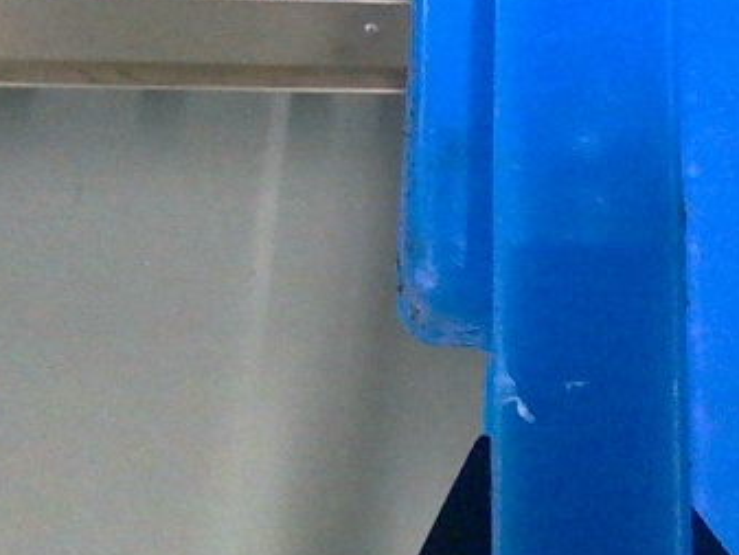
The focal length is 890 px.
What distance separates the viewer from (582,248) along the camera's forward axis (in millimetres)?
67

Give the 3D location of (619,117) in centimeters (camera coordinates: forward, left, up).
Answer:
(6.8, -2.0, 1.3)

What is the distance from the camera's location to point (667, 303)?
0.215 ft

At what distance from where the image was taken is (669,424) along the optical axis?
0.065 metres

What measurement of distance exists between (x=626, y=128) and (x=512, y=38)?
0.041 feet

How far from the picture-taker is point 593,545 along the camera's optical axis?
64 millimetres

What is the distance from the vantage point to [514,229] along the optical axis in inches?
2.69

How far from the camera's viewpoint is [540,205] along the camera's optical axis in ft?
0.223

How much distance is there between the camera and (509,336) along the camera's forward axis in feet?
0.219

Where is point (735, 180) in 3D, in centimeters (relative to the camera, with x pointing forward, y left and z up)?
(22.7, -9.8, 2.6)

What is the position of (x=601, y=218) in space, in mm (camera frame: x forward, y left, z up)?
(67, -18, 5)

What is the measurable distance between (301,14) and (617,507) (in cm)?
59.7

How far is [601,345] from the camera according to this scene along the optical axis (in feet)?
0.216

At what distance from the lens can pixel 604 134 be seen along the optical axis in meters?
0.068
